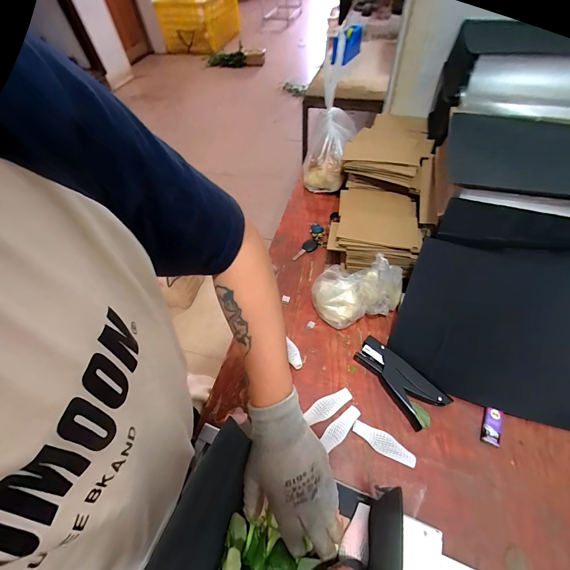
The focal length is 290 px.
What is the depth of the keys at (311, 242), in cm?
66.7
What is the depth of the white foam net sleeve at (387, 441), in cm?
42.1
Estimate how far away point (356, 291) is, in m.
0.451
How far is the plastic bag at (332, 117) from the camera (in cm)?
72.8
